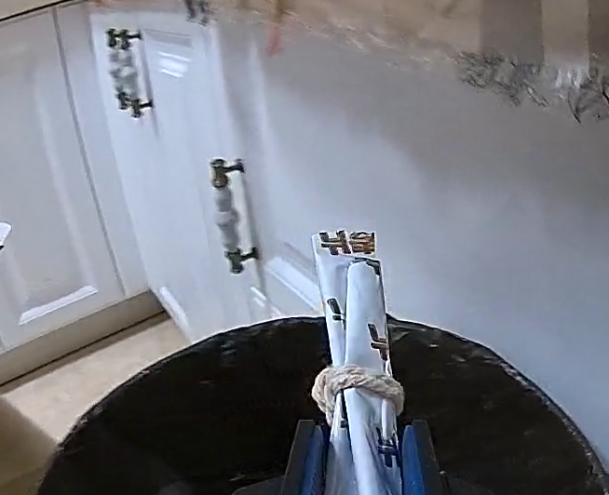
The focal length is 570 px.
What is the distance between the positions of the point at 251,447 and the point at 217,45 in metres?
0.34

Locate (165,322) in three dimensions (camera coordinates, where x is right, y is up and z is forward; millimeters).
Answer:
(-314, -163, 1257)

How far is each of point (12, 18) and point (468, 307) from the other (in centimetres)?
93.4

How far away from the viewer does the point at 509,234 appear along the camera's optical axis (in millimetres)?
265

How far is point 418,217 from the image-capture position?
32.6 cm

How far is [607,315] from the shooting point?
0.744 ft

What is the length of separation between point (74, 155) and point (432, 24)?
3.208 ft

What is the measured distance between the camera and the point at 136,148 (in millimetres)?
871

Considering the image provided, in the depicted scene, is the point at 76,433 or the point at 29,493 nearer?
the point at 76,433

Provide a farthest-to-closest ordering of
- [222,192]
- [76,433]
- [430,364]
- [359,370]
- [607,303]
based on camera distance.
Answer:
[222,192]
[430,364]
[76,433]
[607,303]
[359,370]

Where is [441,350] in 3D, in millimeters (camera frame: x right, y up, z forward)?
(74, -55, 300)

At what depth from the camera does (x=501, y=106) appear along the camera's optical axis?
0.798ft

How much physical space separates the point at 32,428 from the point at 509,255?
322mm

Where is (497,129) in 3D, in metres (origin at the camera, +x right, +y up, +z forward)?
(0.088, 0.055, 0.250)

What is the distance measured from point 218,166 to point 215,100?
67mm

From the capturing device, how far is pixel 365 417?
11.9 cm

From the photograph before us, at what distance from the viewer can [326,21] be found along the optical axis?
0.23m

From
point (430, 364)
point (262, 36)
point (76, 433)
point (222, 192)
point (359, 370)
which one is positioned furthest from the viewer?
point (222, 192)

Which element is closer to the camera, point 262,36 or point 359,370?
point 359,370

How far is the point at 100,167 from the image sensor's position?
1070mm

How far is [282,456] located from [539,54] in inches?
11.11

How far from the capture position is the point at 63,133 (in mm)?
1003
